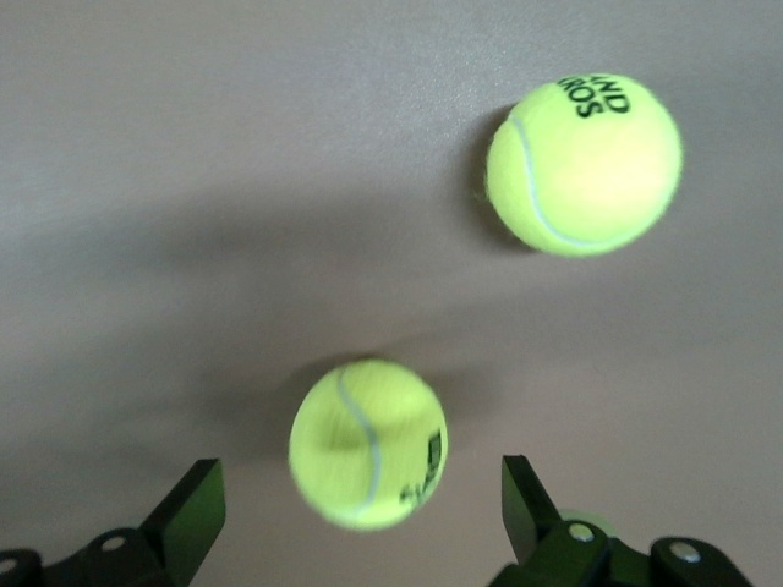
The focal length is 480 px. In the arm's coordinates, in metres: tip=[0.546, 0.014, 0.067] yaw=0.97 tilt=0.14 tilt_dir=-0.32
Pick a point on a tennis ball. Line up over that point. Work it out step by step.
Tennis ball: pixel (368, 445)
Going straight down, the gripper lands at: (363, 449)
Error right in the image: about 0.002 m
Error up in the image: about 0.001 m
Image right, in the arm's axes = (cos(yaw), sin(yaw)) = (cos(0.97), sin(0.97)) = (0.565, 0.825)
Image up, in the arm's axes = (-sin(yaw), cos(yaw)) = (-0.825, 0.565)
Move = error right * image right + error up * image up = 0.002 * (0.565, 0.825) + 0.001 * (-0.825, 0.565) = (0.000, 0.002) m
Goal = tip + move = (0.546, 0.014) + (0.000, 0.002) = (0.546, 0.016) m
Distance to move = sqrt(0.000^2 + 0.002^2) = 0.002 m
Lined up to begin with (within 0.02 m)? 0.002 < 0.02, so yes
